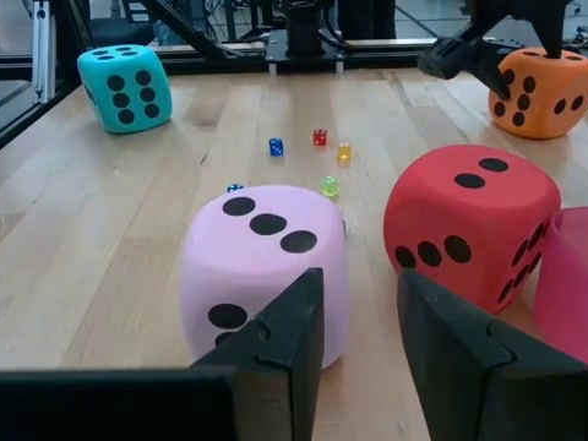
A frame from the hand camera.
please estimate depth for the surface at (464, 110) Answer: around 49.3 cm
please estimate depth for the surface at (11, 139) Answer: around 49.8 cm
please estimate depth for the surface at (510, 358) Answer: around 5.9 cm
